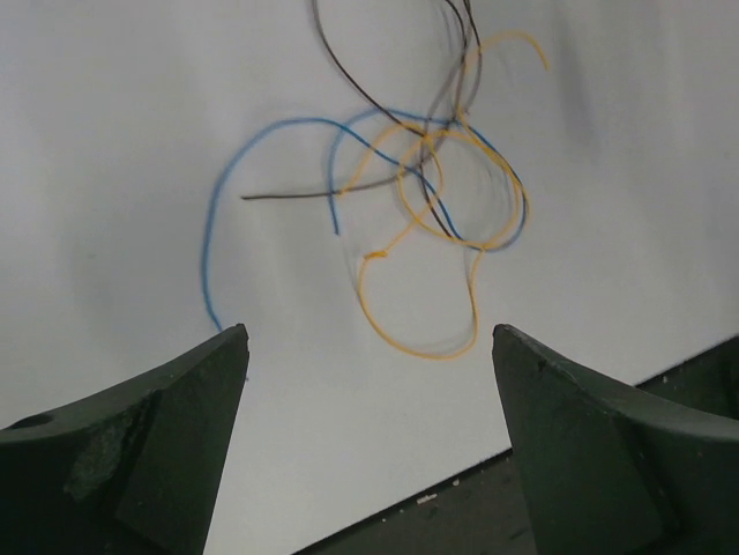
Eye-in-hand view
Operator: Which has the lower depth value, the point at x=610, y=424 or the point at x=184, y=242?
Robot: the point at x=610, y=424
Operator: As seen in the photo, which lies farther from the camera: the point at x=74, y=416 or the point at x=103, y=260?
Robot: the point at x=103, y=260
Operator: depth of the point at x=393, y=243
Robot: 307 mm
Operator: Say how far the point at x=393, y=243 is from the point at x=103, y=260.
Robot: 175 mm
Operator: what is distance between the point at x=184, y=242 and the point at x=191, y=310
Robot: 40 mm
